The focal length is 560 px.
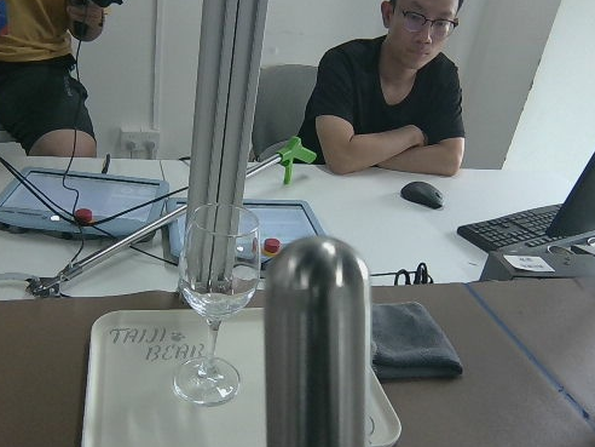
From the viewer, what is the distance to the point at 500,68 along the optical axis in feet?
7.851

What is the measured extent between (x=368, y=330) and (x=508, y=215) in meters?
1.353

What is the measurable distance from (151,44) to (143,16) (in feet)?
0.385

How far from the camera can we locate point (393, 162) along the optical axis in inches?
60.77

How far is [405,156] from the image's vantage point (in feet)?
5.068

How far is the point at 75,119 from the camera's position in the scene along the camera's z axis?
54.85 inches

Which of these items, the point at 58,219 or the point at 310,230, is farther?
the point at 310,230

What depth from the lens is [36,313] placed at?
644mm

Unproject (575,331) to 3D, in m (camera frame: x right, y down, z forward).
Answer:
(0.388, 0.151, 0.799)

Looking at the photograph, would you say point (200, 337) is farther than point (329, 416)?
Yes

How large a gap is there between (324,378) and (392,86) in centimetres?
153.1

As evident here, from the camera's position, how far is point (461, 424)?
60.2cm

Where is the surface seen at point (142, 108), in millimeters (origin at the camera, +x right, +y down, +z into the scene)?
(-709, -524, 2549)

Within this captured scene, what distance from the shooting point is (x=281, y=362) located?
0.108m

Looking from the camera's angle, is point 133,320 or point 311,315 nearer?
point 311,315

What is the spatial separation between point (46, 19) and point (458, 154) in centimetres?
120.5

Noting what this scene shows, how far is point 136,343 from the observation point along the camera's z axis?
62.3cm

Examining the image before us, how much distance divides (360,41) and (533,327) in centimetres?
102.6

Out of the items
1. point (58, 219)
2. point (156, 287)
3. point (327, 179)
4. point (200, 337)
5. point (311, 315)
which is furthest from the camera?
point (327, 179)

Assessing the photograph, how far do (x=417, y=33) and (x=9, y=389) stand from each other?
4.015 ft

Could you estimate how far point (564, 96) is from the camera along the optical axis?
2.352 metres

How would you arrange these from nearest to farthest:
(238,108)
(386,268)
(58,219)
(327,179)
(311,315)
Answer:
(311,315) → (238,108) → (58,219) → (386,268) → (327,179)

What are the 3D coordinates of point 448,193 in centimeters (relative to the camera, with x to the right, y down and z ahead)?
(38.8, -7.8, 146.8)
